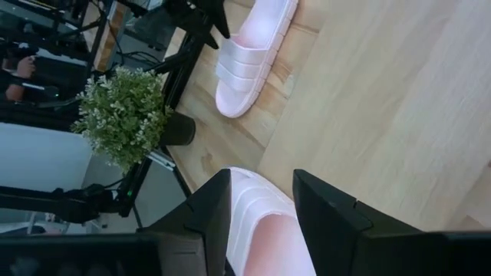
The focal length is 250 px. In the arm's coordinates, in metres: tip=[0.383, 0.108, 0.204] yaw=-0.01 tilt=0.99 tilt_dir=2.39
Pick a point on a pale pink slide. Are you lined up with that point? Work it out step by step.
Pale pink slide: at (249, 50)
Where the gripper would land if lowered straight down: (398, 187)
Error right in the picture ~ -0.168 m
Error up in the picture ~ 0.206 m
Picture right, in the arm's axes = (cos(yaw), sin(yaw)) = (cos(-0.01), sin(-0.01)) = (1.000, -0.010)
Picture up, in the arm's axes = (-sin(yaw), cos(yaw)) = (0.010, 1.000)
Move = error right * picture right + error up * picture up = -0.168 * (1.000, -0.010) + 0.206 * (0.010, 1.000) = (-0.166, 0.208) m
Goal = tip + move = (0.383, 0.108) + (-0.166, 0.208) = (0.217, 0.316) m
Length of the move = sqrt((-0.166)**2 + 0.208**2) = 0.266 m
Lined up (within 0.02 m)? 0.266 >= 0.02, so no
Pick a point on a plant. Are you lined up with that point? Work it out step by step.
Plant: at (121, 123)
Where the gripper would land if lowered straight down: (398, 187)
Error right in the picture ~ -0.351 m
Error up in the picture ~ 0.109 m
Picture right, in the arm's axes = (cos(yaw), sin(yaw)) = (cos(-0.01), sin(-0.01)) = (1.000, -0.010)
Picture up, in the arm's axes = (-sin(yaw), cos(yaw)) = (0.010, 1.000)
Move = error right * picture right + error up * picture up = -0.351 * (1.000, -0.010) + 0.109 * (0.010, 1.000) = (-0.350, 0.113) m
Goal = tip + move = (0.383, 0.108) + (-0.350, 0.113) = (0.033, 0.221) m
Length of the move = sqrt((-0.350)**2 + 0.113**2) = 0.368 m
Lined up (within 0.02 m)? 0.368 >= 0.02, so no
